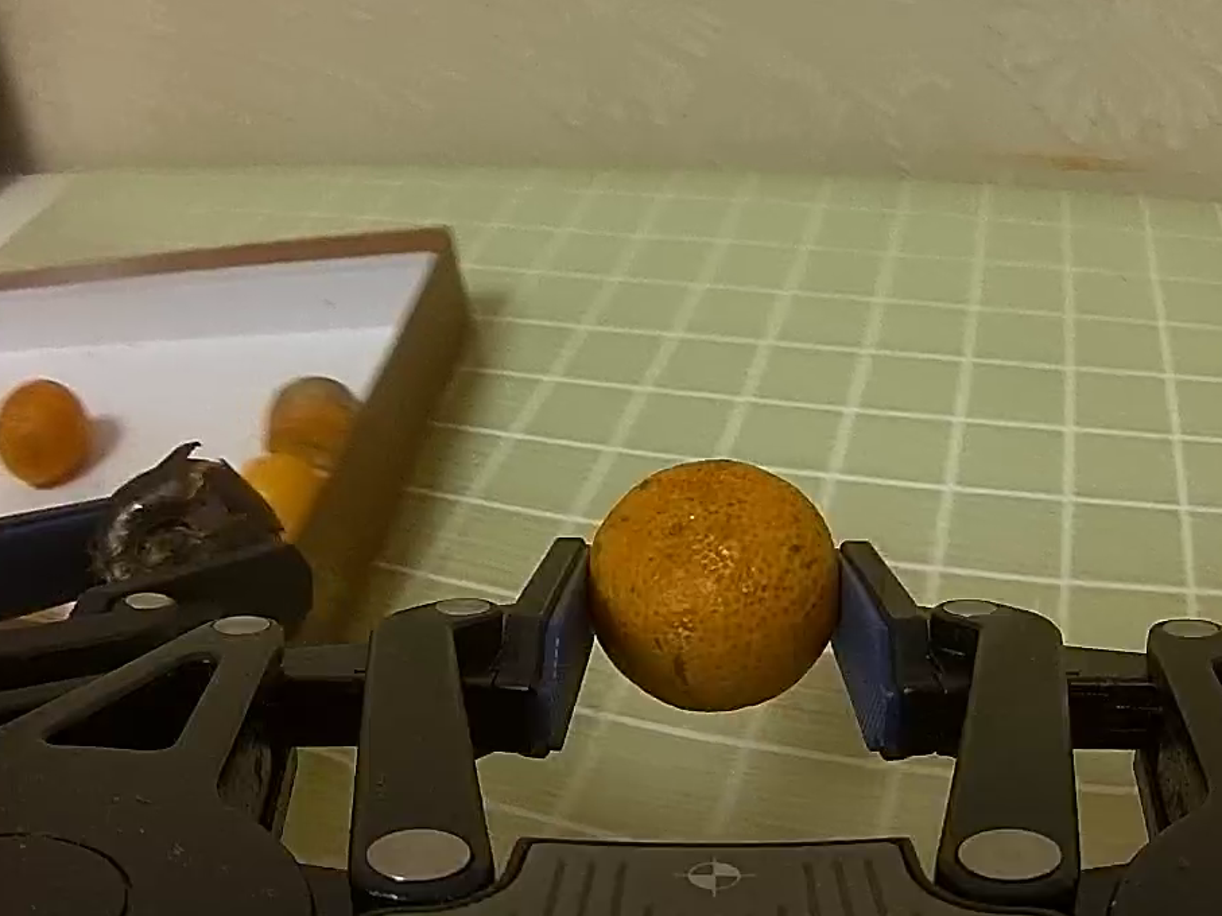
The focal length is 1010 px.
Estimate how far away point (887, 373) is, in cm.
36.1
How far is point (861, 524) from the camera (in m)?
0.299
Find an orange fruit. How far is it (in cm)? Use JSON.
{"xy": [712, 567], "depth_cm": 12.4}
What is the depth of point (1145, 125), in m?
0.459
